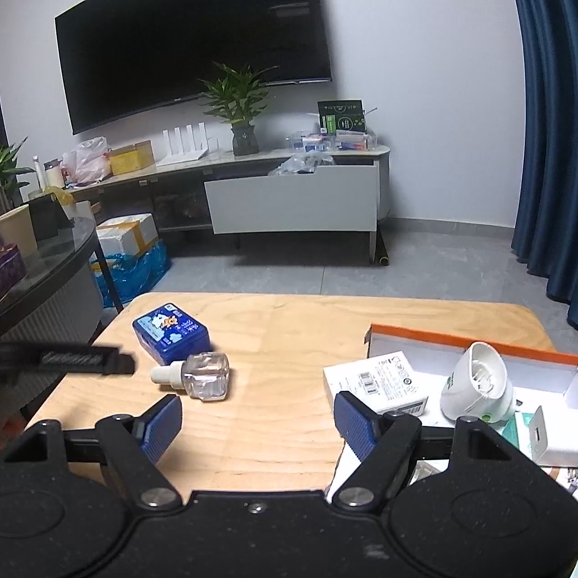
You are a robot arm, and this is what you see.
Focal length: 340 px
Dragging the orange-rimmed box near (x=543, y=377) to the right in the image: away from the centre or toward the centre? away from the centre
Of the two sideways gaps around the orange-rimmed box near (x=543, y=377), is the gap to the left border the smaller one? no
